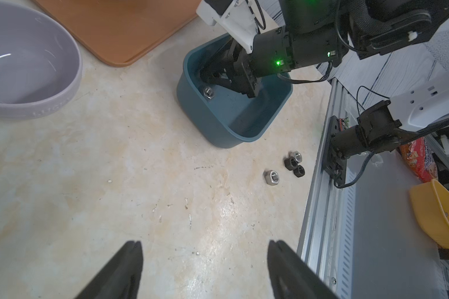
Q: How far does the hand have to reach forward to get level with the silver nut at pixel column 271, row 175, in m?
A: ~0.220 metres
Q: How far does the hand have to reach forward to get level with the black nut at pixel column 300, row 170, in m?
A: ~0.267 metres
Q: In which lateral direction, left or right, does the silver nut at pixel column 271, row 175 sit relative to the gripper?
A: right
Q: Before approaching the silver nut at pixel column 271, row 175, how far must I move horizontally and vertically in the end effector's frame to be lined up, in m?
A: right by 0.129 metres, down by 0.129 metres
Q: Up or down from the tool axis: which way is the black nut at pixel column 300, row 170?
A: down
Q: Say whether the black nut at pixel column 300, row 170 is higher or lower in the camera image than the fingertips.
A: higher
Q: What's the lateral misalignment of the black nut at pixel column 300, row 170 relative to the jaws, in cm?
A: right by 20.8 centimetres
